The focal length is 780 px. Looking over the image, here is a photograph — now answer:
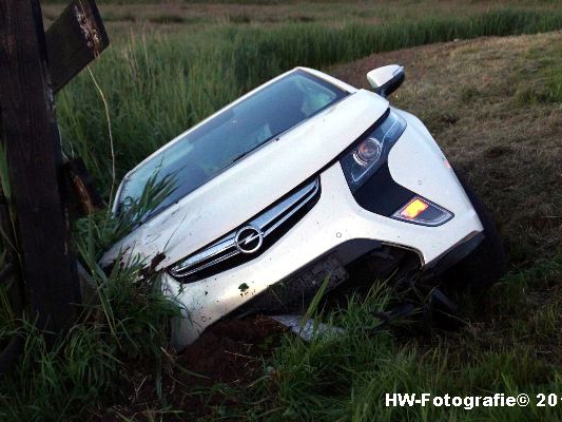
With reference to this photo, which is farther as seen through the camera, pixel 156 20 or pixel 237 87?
pixel 156 20

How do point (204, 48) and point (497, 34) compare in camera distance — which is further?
point (497, 34)

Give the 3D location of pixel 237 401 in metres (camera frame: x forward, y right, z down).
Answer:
(2.91, -0.16, 0.71)

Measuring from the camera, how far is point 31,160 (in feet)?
9.94

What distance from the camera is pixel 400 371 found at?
2770mm

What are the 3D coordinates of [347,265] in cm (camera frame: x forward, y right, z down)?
(334, 28, 23)

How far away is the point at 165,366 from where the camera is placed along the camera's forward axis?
10.4 feet

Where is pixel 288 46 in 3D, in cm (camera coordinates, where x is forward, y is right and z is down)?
(1479, 14, -310)

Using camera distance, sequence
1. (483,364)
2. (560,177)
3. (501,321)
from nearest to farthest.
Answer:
(483,364), (501,321), (560,177)

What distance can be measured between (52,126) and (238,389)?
125 cm

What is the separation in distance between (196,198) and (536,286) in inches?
69.7

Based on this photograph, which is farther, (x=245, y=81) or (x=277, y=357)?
(x=245, y=81)

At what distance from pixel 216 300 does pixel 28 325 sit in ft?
2.53

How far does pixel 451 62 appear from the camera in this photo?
11.8 metres

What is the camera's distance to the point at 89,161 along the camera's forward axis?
21.0 ft

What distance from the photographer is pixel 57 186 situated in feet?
10.1

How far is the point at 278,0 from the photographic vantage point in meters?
37.3

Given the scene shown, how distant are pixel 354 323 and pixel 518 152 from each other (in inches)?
127

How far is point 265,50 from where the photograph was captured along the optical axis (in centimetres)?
1422

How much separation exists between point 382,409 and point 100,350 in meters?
1.18

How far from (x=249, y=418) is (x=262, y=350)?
0.45 m

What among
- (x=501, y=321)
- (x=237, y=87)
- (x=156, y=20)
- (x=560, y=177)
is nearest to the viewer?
(x=501, y=321)

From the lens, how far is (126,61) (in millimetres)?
8771
